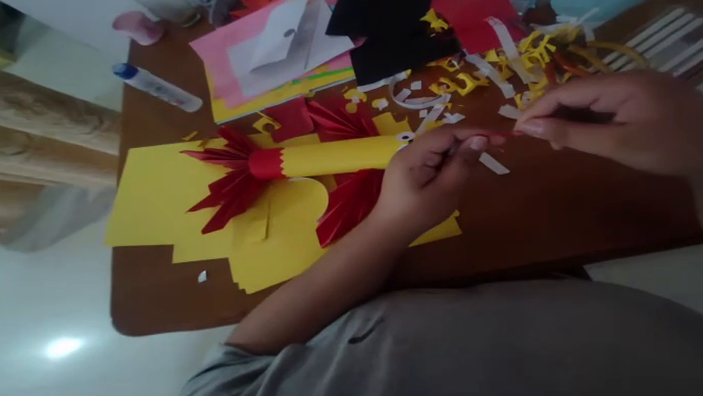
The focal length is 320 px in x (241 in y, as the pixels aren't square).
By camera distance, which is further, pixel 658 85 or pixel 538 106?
pixel 538 106

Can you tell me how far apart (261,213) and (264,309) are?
0.577 feet

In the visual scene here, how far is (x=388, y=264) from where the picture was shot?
31.5cm

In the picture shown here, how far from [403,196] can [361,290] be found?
136 millimetres

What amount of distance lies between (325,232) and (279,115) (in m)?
0.25

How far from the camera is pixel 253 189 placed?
460mm

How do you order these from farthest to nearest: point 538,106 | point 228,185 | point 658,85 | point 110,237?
point 110,237, point 228,185, point 538,106, point 658,85

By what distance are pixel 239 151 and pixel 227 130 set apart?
4.8 centimetres

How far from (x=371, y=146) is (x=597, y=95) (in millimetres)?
256

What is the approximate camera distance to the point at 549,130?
20.9 centimetres

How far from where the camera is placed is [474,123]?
387mm

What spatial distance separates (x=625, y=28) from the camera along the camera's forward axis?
31.9cm

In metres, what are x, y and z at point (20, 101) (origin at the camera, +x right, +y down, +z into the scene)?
(-0.713, -0.282, 0.767)

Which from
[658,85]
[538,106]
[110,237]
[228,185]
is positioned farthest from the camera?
[110,237]

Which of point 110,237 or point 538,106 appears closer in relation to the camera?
point 538,106

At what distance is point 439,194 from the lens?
256 mm

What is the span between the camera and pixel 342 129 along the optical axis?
42.3 cm

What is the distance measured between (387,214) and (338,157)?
0.16 metres

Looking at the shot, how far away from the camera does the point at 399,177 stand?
0.26m

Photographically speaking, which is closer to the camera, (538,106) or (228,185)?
(538,106)

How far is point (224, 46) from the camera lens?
0.55 meters

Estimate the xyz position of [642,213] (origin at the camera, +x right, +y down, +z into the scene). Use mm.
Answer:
(337, 26, 336)

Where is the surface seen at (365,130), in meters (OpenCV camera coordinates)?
(0.019, -0.116, 0.410)
